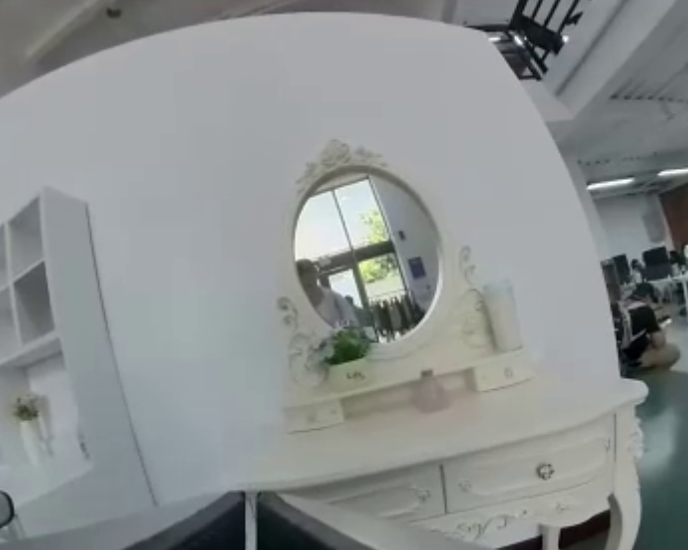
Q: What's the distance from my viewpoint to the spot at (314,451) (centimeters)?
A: 61.8 cm
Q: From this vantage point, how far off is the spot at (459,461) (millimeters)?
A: 516 mm
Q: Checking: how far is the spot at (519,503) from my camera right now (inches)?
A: 19.0 in
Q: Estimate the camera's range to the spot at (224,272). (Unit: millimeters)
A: 992 mm
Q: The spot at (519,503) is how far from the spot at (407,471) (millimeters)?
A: 249 mm
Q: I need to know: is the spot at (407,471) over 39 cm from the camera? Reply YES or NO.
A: YES
